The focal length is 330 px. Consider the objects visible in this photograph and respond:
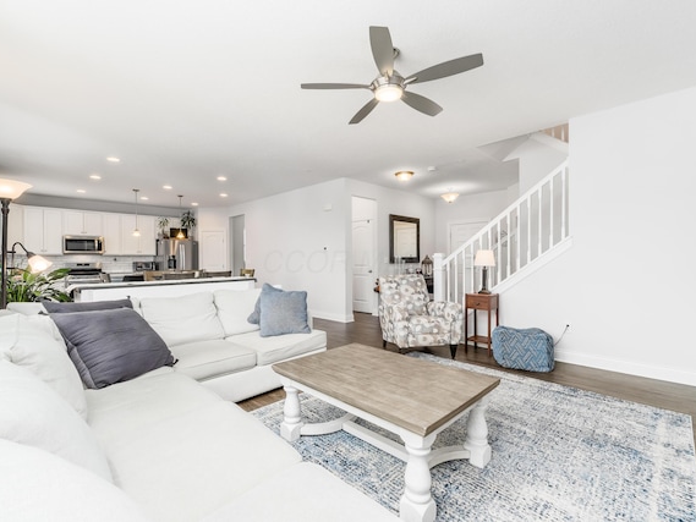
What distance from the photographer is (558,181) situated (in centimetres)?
456

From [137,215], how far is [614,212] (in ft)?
29.8

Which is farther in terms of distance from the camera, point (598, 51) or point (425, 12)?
point (598, 51)

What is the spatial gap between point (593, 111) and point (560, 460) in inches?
131

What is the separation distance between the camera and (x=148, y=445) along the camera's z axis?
1.29 m

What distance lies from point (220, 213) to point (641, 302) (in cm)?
862

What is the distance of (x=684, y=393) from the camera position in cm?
287

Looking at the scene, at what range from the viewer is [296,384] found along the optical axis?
2.03m

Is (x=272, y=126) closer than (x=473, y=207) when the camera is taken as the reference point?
Yes

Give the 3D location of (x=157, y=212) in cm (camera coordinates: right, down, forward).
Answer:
(-494, -126, 855)

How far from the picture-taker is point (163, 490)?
1.06 metres

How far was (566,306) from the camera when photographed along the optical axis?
369cm

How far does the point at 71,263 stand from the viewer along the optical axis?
7.33m

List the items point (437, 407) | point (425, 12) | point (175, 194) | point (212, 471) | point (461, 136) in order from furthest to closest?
point (175, 194)
point (461, 136)
point (425, 12)
point (437, 407)
point (212, 471)

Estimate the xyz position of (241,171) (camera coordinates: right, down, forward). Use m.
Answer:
(-1.74, -1.45, 5.41)

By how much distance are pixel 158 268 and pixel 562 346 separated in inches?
343

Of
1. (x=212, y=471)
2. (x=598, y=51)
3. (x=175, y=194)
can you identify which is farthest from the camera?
(x=175, y=194)

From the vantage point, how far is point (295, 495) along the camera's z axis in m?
1.04

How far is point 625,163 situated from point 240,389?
4.15m

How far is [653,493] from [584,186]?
114 inches

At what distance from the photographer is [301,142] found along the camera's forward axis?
13.5ft

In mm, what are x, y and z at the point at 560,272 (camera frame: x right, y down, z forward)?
(2334, 122, 3730)

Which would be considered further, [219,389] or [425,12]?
[219,389]
